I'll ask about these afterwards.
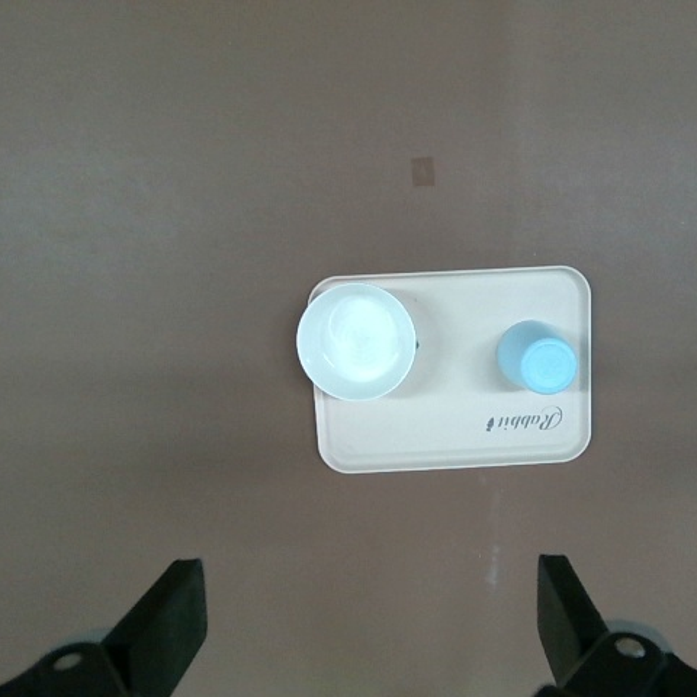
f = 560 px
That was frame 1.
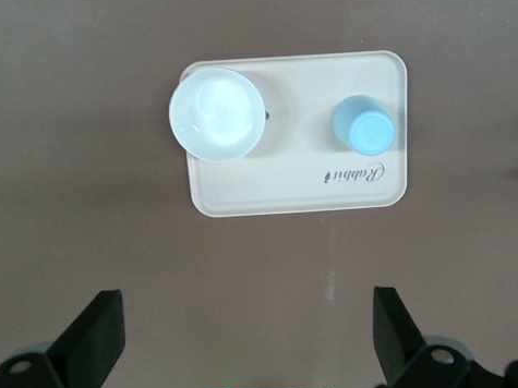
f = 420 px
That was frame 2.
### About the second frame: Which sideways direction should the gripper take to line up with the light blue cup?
Right

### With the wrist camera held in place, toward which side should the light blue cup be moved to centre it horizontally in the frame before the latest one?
Left

